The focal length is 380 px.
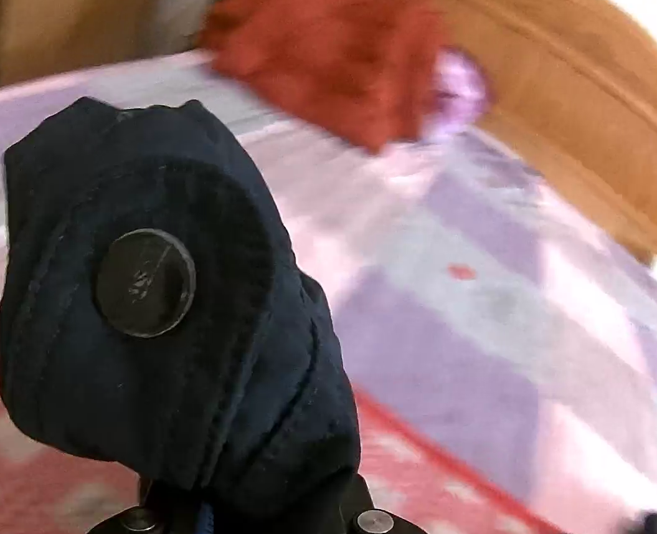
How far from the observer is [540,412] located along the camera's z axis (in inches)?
16.49

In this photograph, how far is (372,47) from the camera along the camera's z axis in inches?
23.66

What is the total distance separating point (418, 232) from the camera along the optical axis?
0.550 metres

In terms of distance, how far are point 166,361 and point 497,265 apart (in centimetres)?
60.9

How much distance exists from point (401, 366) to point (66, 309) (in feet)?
1.129

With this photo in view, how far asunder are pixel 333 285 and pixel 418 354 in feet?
0.373

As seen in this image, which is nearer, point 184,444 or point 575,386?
point 184,444

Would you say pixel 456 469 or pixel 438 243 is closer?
pixel 456 469

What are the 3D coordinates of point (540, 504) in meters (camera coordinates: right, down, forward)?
(0.246, 0.246, 0.327)

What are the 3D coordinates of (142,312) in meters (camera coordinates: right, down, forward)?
(-0.034, 0.008, 0.065)

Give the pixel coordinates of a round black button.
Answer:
(144, 283)

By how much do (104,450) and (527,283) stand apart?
0.663 meters

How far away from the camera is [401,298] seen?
17.27 inches

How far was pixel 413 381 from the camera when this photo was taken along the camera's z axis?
0.366 m

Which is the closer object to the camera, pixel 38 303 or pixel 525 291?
pixel 38 303

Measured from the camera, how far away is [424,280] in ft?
1.579

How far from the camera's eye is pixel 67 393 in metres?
0.060

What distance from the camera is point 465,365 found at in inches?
16.26
